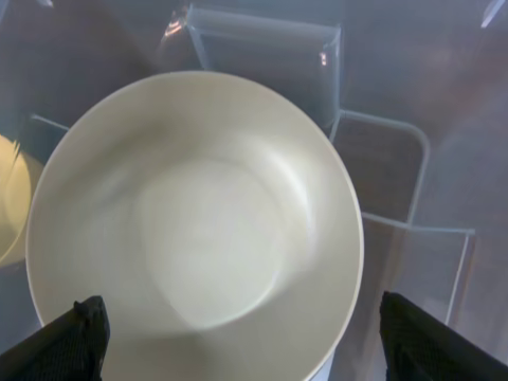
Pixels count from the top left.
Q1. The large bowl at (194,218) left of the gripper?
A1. Yep.

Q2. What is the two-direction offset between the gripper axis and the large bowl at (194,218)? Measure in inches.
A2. Left by 1.2 in, then down by 2.0 in.

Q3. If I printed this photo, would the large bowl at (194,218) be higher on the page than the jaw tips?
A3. Yep.

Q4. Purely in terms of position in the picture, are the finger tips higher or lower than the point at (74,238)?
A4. Lower.

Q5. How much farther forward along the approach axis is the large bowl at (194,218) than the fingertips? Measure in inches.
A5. Around 5.7 in.

